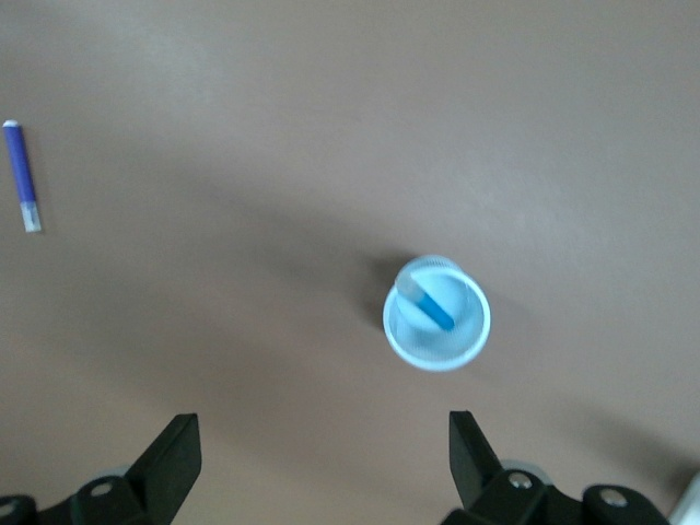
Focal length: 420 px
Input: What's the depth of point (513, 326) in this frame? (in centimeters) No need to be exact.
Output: 44 cm
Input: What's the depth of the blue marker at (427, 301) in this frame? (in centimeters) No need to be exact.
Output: 39 cm
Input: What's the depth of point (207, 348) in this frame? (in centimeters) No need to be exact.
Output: 50 cm
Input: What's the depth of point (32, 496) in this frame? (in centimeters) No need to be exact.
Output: 58 cm
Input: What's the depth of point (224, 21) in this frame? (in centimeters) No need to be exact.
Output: 45 cm
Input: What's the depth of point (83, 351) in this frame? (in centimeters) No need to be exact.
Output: 54 cm
